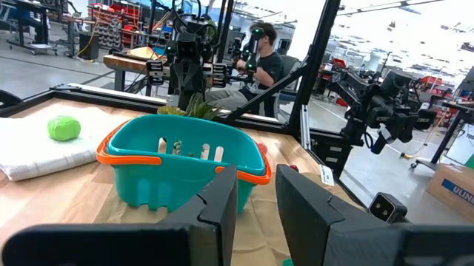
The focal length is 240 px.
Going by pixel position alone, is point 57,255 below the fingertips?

yes

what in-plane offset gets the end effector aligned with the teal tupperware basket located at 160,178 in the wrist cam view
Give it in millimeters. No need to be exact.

109 mm left / 99 mm down

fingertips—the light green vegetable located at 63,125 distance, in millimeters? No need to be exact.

443 mm

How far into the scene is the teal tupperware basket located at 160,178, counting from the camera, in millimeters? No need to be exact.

302 mm

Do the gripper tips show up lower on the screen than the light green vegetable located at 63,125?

yes

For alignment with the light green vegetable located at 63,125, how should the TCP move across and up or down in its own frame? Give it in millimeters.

318 mm left / 70 mm down

